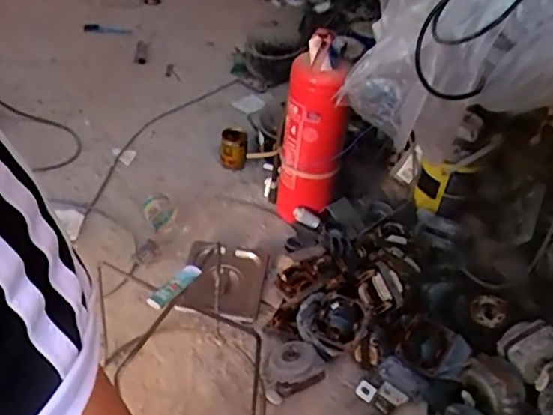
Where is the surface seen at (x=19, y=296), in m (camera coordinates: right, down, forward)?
(-0.091, 0.032, 0.206)

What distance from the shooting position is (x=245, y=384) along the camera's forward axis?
38.36 inches

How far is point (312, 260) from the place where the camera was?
3.852 feet

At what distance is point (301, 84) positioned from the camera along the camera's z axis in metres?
1.084

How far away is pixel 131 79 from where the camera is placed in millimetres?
1741

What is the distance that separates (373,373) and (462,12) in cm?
56.6

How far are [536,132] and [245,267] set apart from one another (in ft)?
2.053

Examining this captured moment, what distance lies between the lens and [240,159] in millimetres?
1351

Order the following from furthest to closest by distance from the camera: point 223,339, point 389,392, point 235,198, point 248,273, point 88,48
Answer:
point 88,48 > point 235,198 > point 248,273 > point 223,339 > point 389,392

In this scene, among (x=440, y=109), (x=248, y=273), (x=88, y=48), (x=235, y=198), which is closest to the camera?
(x=440, y=109)

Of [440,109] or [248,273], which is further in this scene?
[248,273]

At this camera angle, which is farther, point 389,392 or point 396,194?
point 396,194

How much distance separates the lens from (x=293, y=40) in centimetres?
166.3

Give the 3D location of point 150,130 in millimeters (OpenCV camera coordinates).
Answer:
(-323, -197, 1491)

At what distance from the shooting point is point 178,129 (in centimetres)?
150.6

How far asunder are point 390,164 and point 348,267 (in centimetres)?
40.6

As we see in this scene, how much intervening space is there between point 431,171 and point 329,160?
252 millimetres

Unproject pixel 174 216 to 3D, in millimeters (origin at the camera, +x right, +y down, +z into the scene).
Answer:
(-216, 20, 1222)

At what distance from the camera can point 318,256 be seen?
1184 millimetres

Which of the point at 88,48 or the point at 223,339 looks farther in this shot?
the point at 88,48

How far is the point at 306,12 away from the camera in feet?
6.541

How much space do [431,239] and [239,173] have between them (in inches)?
19.41

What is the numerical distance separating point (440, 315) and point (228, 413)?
395 mm
